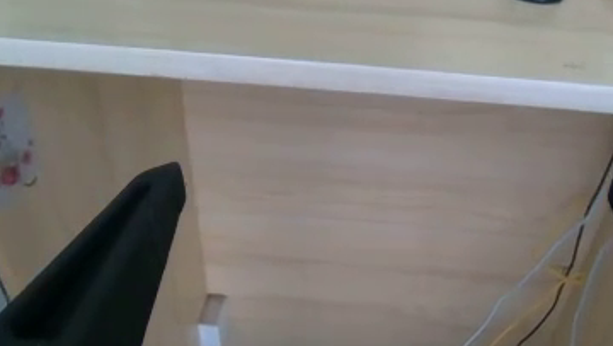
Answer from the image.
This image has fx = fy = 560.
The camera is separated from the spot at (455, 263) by 1072 millimetres.
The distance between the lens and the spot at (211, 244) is 1119 millimetres.
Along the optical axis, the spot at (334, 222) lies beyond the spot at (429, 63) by 685 millimetres.
